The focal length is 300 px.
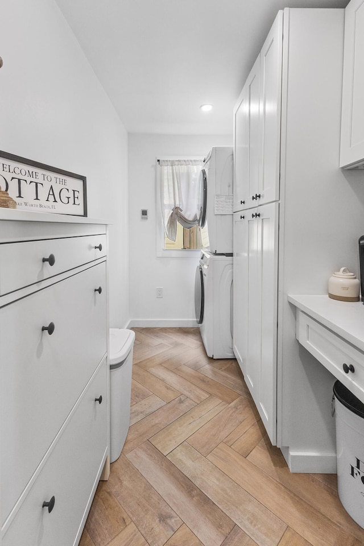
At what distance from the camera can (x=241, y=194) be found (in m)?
2.23

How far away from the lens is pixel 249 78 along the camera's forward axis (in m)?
1.92

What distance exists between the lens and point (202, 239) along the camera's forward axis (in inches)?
127

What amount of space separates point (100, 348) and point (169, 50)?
1916mm

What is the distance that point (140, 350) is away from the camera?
9.99 feet

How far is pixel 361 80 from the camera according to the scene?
1.22 metres

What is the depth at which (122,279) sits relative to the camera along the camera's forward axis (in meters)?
3.36

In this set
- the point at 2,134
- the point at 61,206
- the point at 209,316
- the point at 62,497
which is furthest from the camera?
the point at 209,316

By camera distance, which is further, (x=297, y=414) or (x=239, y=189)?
(x=239, y=189)

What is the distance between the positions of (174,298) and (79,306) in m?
2.79

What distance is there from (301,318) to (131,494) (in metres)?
1.10

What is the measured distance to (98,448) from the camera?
1.24 meters

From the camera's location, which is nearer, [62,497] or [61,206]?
[62,497]

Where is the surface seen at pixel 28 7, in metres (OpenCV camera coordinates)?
(-0.66, -1.15, 1.29)

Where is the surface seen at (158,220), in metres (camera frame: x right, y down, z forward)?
(-0.29, -0.65, 3.71)

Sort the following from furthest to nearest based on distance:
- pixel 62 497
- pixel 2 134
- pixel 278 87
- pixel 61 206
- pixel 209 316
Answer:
pixel 209 316
pixel 61 206
pixel 278 87
pixel 2 134
pixel 62 497

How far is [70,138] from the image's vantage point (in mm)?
1791

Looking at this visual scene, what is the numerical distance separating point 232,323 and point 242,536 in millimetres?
1686

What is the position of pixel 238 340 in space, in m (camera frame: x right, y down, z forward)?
(0.45, 0.55, 2.43)

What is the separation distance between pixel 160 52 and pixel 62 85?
72 cm

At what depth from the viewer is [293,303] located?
138 cm

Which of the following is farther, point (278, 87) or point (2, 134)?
point (278, 87)

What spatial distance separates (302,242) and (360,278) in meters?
0.30
